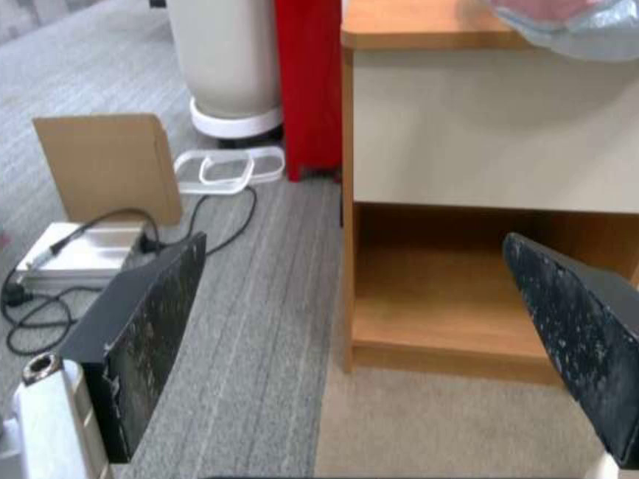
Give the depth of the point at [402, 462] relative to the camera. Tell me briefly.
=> Somewhere near 53.8 cm.
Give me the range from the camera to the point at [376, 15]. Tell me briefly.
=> 40.3 cm, roughly.
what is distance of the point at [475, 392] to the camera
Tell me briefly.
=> 60.0 cm.
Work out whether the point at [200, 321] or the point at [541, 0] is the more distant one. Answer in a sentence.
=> The point at [200, 321] is the more distant one.
